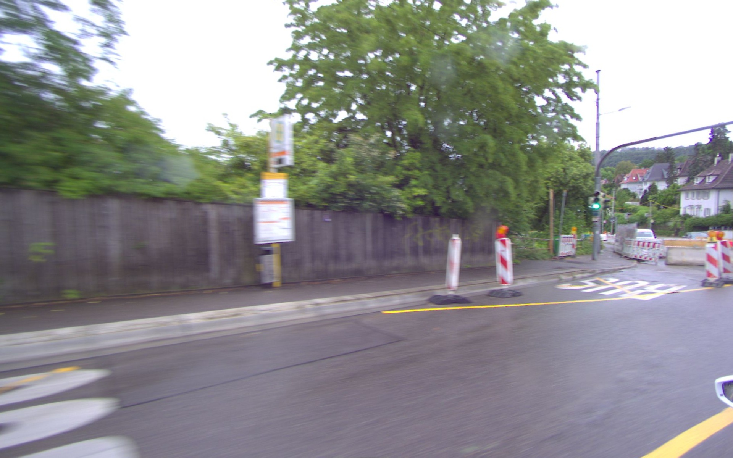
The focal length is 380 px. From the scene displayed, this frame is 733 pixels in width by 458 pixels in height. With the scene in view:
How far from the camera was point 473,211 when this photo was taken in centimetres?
1264

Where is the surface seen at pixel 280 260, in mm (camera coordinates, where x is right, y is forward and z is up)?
(-2010, 8493, -614)

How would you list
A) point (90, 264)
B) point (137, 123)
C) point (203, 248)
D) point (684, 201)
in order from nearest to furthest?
point (90, 264) < point (137, 123) < point (203, 248) < point (684, 201)

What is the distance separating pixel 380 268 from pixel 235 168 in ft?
15.0

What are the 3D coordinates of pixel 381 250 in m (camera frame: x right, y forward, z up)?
(0.34, 10.42, -0.49)

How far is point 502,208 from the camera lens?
44.7ft

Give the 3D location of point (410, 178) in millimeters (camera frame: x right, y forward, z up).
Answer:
(1183, 10636, 1452)

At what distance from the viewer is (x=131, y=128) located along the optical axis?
6.26 m

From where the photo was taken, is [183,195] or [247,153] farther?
[247,153]

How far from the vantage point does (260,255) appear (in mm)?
7527

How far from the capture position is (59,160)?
267 inches

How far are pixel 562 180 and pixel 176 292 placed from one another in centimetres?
2342

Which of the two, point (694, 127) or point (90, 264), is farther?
point (694, 127)

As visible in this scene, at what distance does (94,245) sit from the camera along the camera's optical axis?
6240 millimetres

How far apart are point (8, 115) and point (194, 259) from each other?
348 centimetres

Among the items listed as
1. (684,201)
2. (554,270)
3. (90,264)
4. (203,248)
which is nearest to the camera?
(90,264)

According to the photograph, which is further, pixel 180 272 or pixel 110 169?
pixel 180 272

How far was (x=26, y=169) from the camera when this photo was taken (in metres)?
5.65

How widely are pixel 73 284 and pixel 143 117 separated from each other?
2959 mm

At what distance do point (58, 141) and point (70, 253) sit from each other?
174 centimetres

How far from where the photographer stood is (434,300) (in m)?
7.49

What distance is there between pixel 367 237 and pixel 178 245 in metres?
4.62

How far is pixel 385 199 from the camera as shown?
10.2 meters
